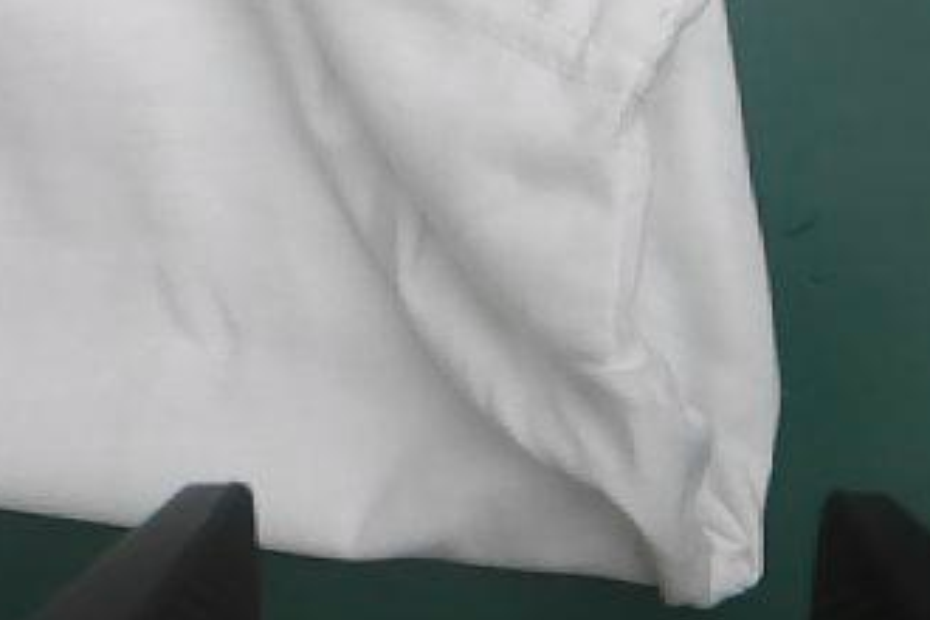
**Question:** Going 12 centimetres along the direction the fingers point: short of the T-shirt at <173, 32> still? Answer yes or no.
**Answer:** Yes.

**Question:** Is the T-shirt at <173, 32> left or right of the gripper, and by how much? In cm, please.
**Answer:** 6.6 to the left

